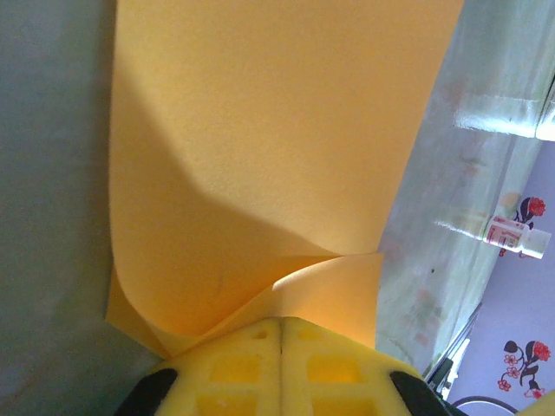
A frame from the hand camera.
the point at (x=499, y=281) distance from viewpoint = 59.9 centimeters
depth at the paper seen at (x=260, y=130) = 6.8 centimeters
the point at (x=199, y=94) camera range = 5.5 centimeters
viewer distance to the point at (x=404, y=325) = 21.3 centimeters
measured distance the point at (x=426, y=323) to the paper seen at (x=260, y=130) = 25.5 centimeters
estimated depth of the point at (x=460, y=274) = 31.4 centimeters
